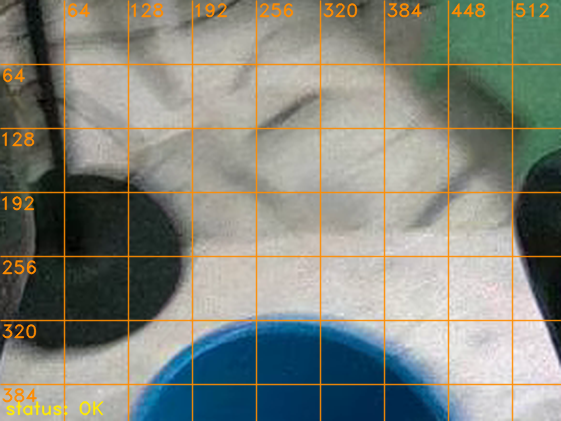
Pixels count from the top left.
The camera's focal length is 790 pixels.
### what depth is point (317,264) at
Close to 101.4 centimeters.

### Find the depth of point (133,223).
About 100.1 centimeters.

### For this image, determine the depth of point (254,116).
Estimated at 118.5 centimeters.

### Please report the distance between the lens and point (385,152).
115.4 centimeters, roughly.

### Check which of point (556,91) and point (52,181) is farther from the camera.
Point (556,91), it's more distant.

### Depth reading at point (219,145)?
113.9 centimeters or so.

